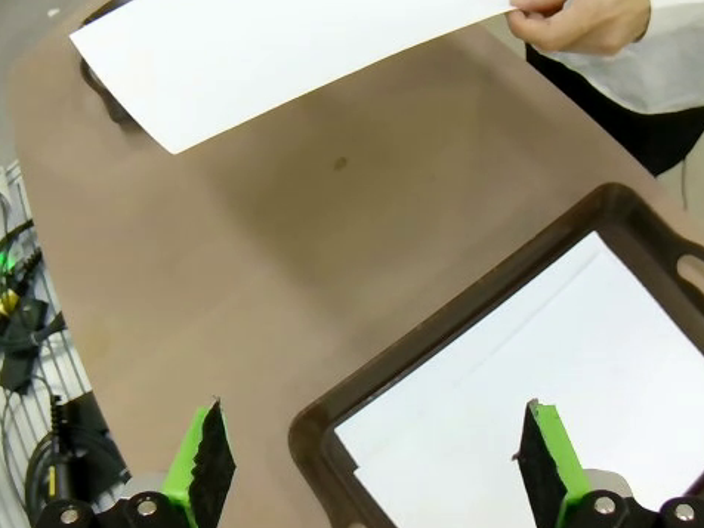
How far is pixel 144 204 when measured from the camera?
0.586 m

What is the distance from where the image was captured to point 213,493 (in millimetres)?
118

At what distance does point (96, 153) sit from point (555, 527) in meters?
0.683

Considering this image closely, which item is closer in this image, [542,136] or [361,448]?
[361,448]

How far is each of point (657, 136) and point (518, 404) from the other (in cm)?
51.9

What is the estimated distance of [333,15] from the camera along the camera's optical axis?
36.4 centimetres

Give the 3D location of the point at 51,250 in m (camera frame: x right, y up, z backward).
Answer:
(-0.375, 0.015, -0.594)

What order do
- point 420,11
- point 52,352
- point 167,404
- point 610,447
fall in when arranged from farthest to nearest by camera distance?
point 52,352 > point 167,404 > point 610,447 > point 420,11

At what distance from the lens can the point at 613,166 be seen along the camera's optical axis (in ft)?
1.605

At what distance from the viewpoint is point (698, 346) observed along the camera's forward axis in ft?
1.331

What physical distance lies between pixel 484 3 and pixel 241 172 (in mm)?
321

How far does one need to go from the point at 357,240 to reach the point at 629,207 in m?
0.263

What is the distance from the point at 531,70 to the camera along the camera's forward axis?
1.798 feet

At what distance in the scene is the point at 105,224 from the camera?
58.8cm

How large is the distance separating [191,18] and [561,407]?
0.441 meters

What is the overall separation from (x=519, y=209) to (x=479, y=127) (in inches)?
4.00

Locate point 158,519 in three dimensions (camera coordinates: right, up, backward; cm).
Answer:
(-3.7, -4.8, -8.9)

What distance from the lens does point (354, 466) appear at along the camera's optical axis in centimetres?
43.6

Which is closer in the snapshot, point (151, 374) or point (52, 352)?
point (151, 374)

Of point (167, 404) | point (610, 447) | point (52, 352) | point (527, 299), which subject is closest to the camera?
point (610, 447)

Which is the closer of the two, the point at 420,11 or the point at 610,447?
the point at 420,11

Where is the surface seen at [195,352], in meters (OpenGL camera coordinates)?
(-0.154, -0.087, -0.508)

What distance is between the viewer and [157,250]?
0.559m
